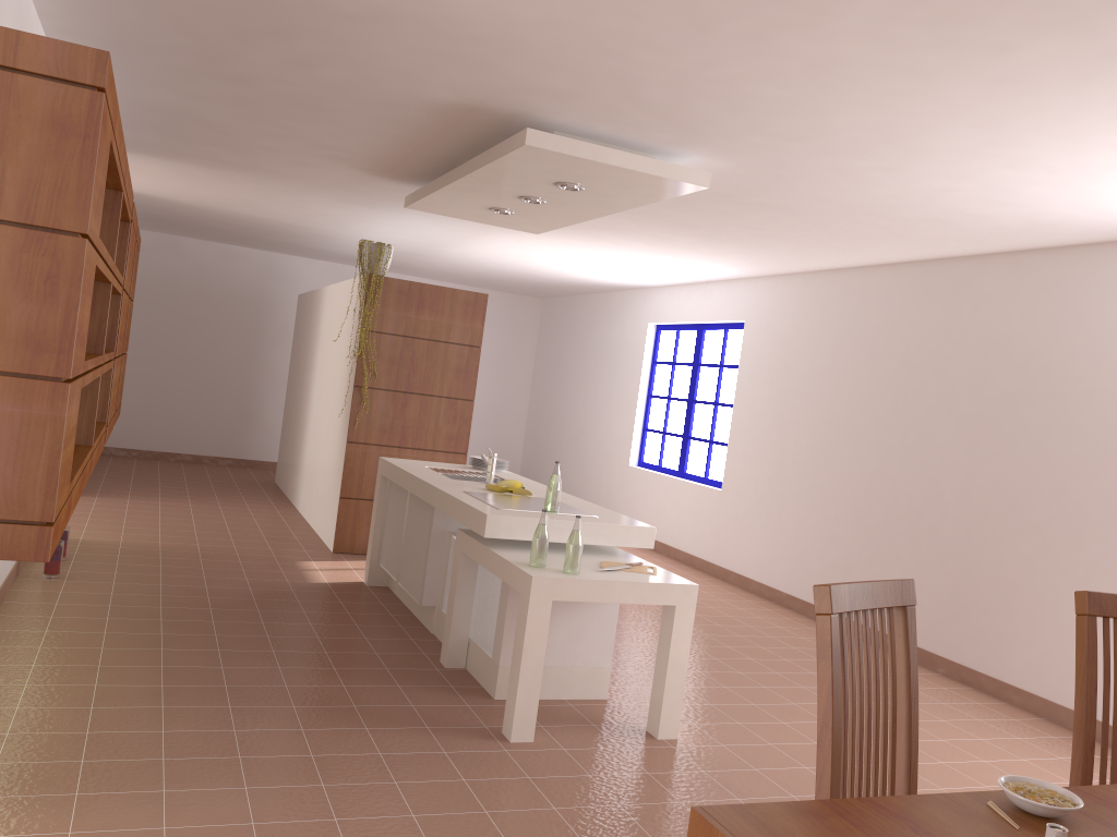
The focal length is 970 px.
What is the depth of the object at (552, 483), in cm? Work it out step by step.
Opposite edges: (557, 461), (550, 512)
Actual size: about 24.0 cm
Size in pixels = sqrt((557 - 550)^2 + (512 - 461)^2) = 51 px
Distance = focal length * actual size / size in pixels = 970 * 24.0 / 51 = 456.5 cm
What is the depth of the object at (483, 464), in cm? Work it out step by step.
Opposite edges: (468, 459), (508, 467)
Actual size: about 26.2 cm
Size in pixels = sqrt((508 - 468)^2 + (467 - 459)^2) = 41 px
Distance = focal length * actual size / size in pixels = 970 * 26.2 / 41 = 619.9 cm
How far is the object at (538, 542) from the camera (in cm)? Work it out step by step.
Opposite edges: (543, 509), (537, 567)
Actual size: about 23.7 cm
Size in pixels = sqrt((543 - 537)^2 + (567 - 509)^2) = 58 px
Distance = focal length * actual size / size in pixels = 970 * 23.7 / 58 = 396.4 cm
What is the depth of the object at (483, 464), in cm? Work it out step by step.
Opposite edges: (468, 460), (508, 467)
Actual size: about 26.1 cm
Size in pixels = sqrt((508 - 468)^2 + (467 - 460)^2) = 41 px
Distance = focal length * actual size / size in pixels = 970 * 26.1 / 41 = 617.5 cm
